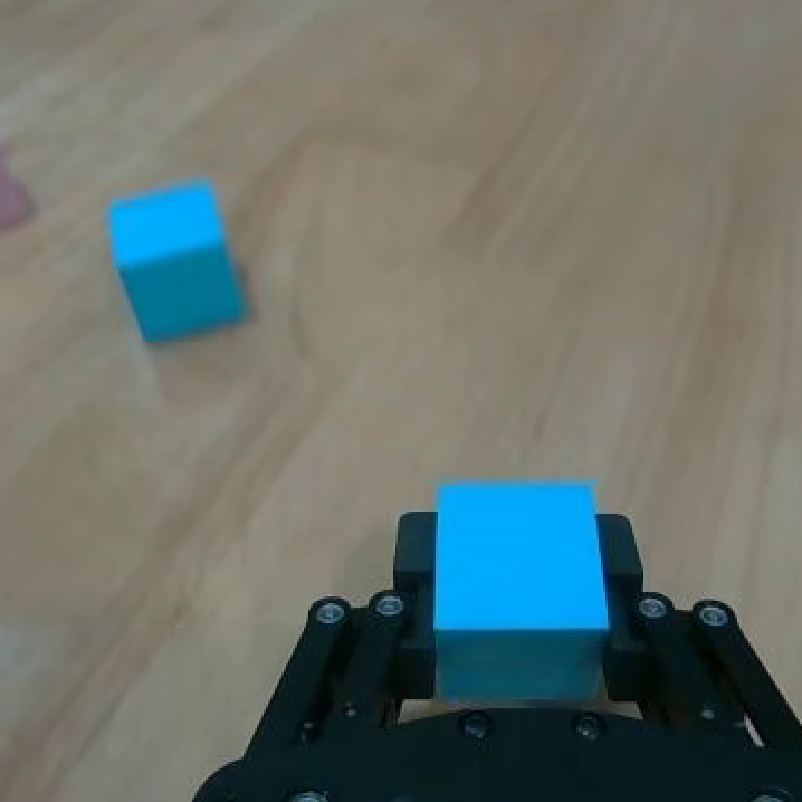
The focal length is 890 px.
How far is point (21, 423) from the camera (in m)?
0.236
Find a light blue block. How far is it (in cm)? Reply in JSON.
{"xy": [523, 613], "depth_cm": 13.9}
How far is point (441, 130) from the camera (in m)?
0.333
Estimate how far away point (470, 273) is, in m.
0.274
